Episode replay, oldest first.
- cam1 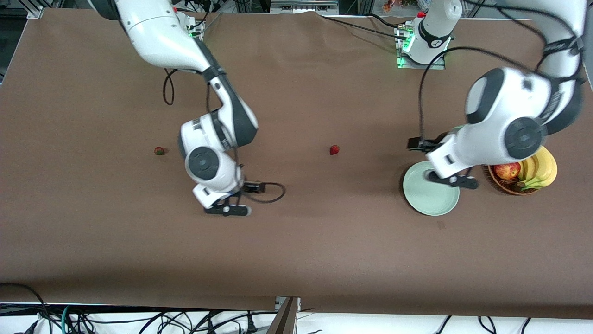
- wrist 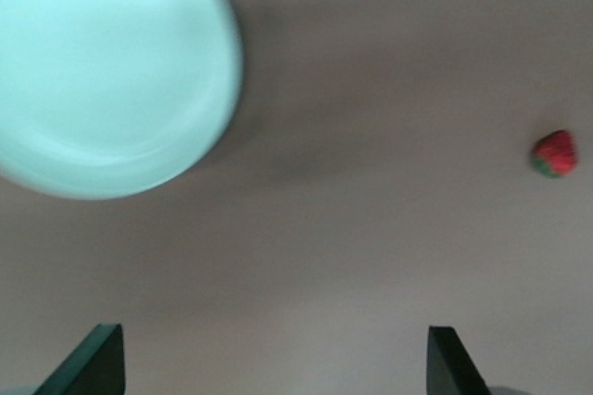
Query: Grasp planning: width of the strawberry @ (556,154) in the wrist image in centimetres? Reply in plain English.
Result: Best guess: 3.6 cm.
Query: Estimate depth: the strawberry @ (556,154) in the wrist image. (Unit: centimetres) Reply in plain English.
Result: Depth: 40.5 cm.
